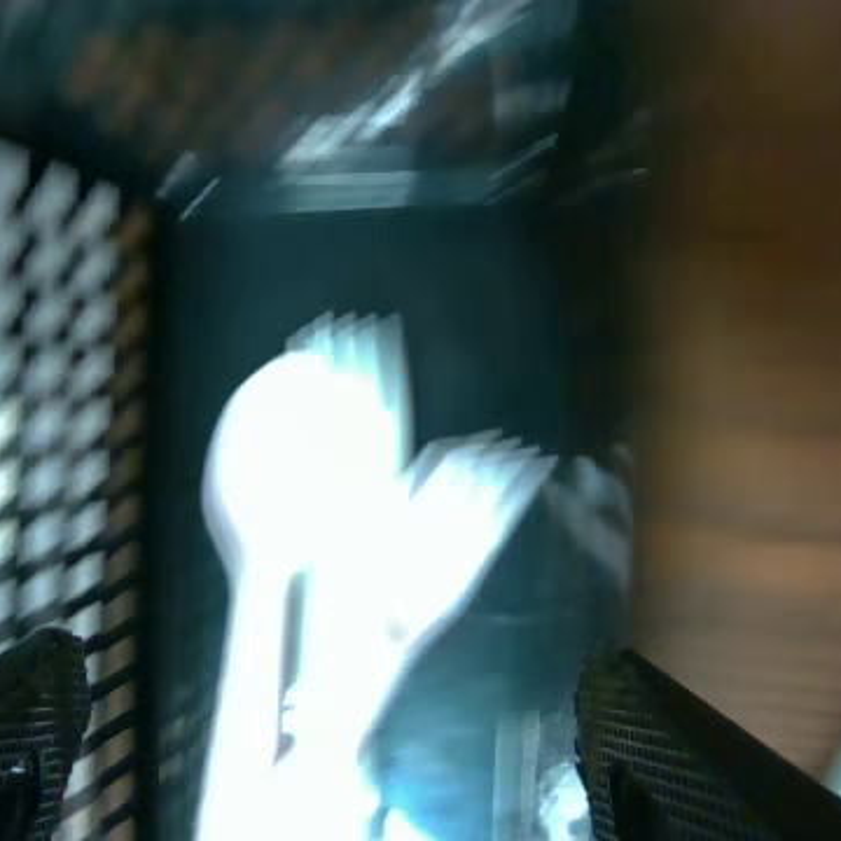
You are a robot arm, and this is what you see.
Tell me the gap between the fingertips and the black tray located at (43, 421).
Approximately 10.0 centimetres
